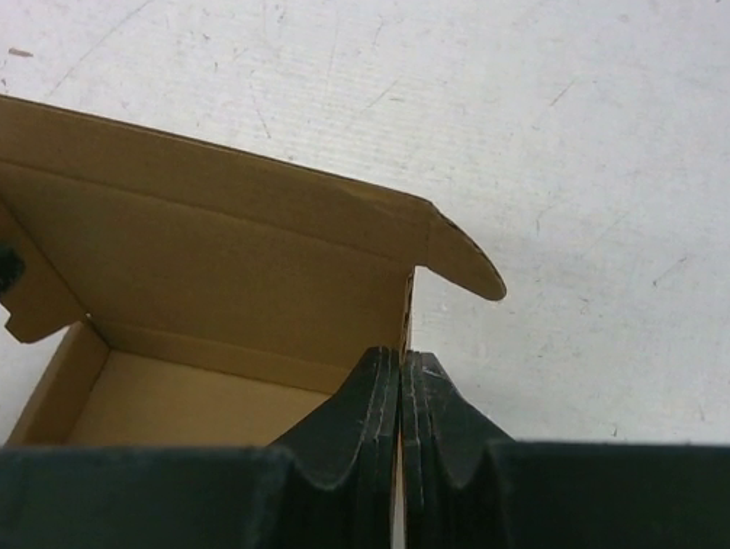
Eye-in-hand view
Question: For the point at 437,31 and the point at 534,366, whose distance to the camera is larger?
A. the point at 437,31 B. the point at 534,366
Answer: A. the point at 437,31

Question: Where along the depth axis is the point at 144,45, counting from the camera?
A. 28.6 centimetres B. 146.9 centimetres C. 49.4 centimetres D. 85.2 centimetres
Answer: A. 28.6 centimetres

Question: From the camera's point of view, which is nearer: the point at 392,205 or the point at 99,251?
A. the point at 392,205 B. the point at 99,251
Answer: A. the point at 392,205

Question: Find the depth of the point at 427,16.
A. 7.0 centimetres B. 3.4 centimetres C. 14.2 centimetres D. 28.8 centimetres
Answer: D. 28.8 centimetres

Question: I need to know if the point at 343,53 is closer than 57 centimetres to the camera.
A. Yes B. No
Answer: A. Yes

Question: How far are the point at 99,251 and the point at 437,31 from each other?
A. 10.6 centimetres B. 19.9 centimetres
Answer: B. 19.9 centimetres

